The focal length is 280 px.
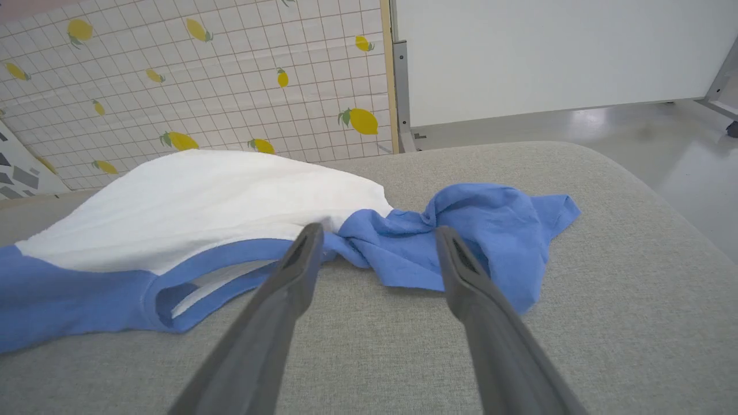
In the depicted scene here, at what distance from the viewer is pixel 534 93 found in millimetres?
977

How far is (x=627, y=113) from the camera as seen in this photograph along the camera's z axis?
3.586ft

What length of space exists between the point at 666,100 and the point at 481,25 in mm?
773

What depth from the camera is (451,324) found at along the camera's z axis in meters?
0.20

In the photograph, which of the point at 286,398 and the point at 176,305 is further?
the point at 176,305

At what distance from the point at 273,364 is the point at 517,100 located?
3.786 ft

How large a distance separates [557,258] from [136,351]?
35.7 cm

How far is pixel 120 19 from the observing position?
0.68 metres

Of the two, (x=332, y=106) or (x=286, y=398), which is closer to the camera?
(x=286, y=398)

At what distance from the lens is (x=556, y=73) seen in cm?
93.1

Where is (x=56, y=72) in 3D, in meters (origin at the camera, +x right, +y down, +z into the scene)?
(-0.889, -0.382, 0.754)

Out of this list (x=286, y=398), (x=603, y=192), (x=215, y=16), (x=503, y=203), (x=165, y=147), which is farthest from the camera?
(x=165, y=147)

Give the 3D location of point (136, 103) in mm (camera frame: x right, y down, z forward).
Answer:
(-692, -307, 824)

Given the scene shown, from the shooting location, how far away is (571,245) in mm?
255

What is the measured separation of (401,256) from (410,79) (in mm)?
865

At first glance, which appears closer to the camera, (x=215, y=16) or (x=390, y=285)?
(x=390, y=285)

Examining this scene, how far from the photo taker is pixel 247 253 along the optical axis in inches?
9.00

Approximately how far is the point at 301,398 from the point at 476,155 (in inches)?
13.67

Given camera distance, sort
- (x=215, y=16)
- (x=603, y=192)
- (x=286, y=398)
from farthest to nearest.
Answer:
(x=215, y=16)
(x=603, y=192)
(x=286, y=398)

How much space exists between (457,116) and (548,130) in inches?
14.70

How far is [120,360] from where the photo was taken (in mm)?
213

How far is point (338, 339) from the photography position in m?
0.21

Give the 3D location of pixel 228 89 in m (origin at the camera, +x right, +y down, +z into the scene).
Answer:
(-0.398, -0.333, 0.799)
